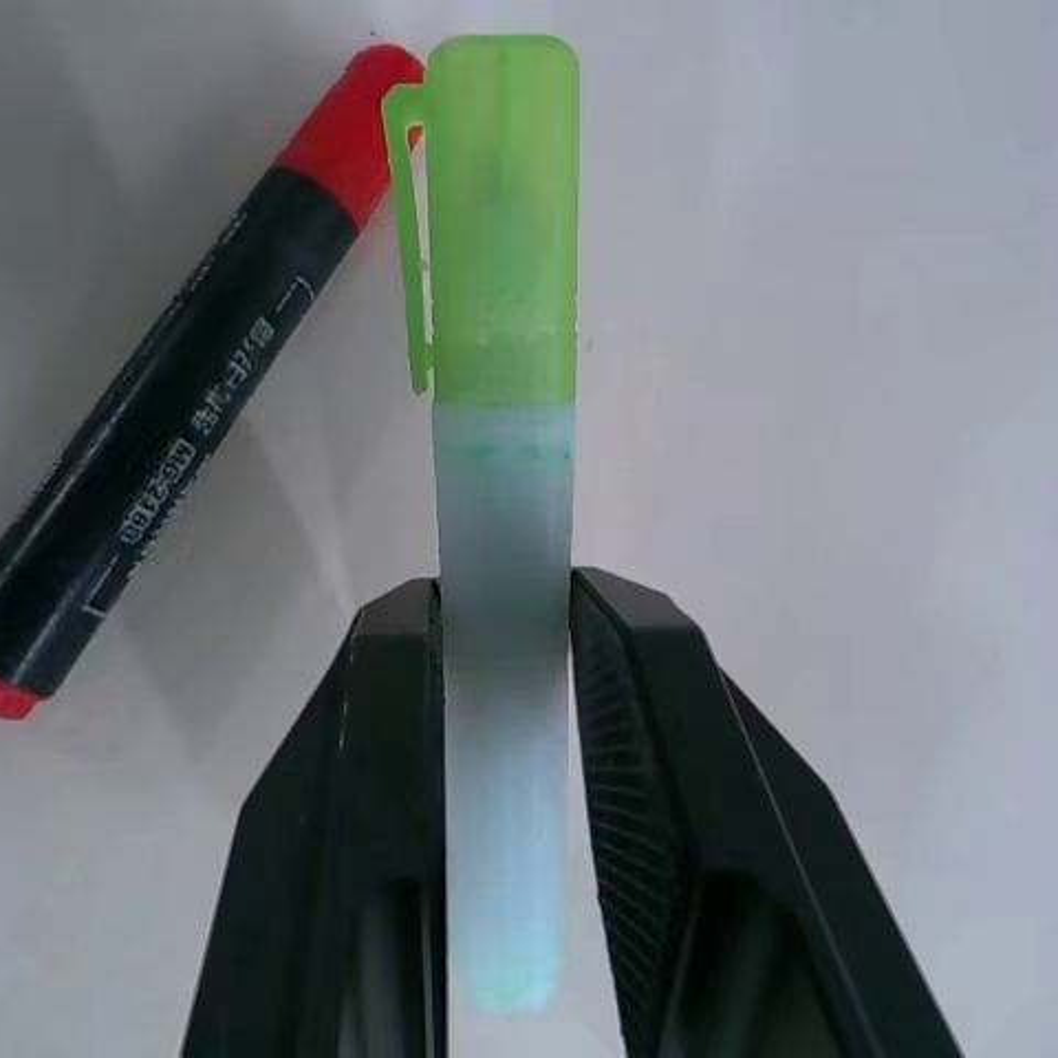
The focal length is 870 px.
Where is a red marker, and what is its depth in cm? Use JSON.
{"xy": [162, 505], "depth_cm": 13.1}
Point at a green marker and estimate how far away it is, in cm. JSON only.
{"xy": [499, 331], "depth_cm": 8.8}
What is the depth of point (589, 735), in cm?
8.7
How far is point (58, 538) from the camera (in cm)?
12.5
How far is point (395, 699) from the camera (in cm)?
6.9
